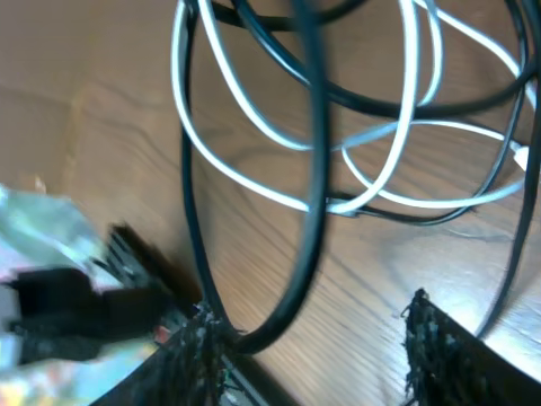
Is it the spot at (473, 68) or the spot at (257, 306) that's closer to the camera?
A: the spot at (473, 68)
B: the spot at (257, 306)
A

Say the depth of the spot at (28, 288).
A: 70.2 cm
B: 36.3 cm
B

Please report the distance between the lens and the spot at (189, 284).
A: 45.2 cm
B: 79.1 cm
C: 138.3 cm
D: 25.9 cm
A

